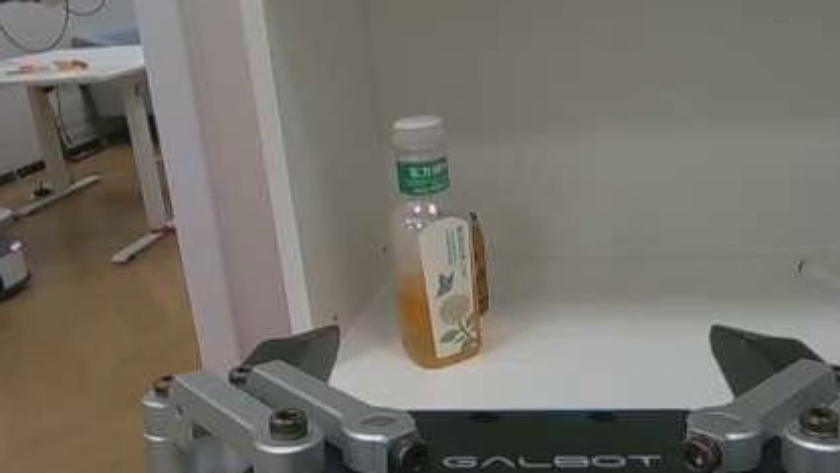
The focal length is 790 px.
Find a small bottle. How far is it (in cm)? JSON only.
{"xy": [431, 237], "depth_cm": 60.8}
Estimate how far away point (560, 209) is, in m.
0.819
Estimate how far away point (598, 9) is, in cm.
76.0
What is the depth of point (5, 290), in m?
2.726
